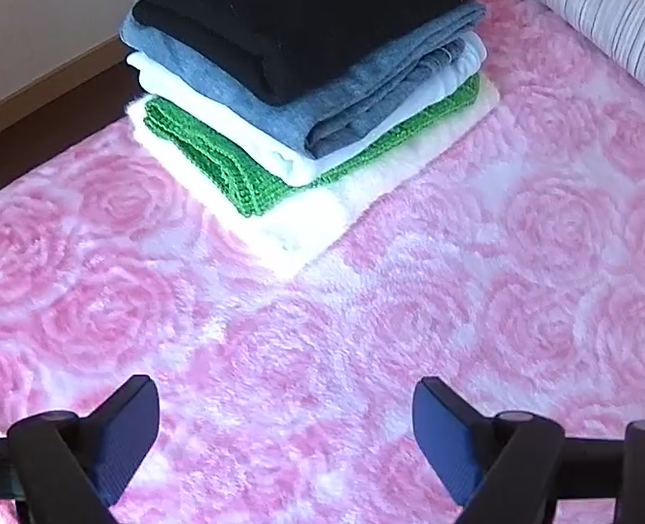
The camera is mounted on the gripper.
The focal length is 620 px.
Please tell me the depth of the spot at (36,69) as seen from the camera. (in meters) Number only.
1.317
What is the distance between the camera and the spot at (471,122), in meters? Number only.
0.613
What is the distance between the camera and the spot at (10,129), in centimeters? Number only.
135.3
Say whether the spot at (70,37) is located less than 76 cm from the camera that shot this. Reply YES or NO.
NO.
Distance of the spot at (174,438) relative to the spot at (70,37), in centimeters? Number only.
120.8
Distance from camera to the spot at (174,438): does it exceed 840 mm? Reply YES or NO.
NO.
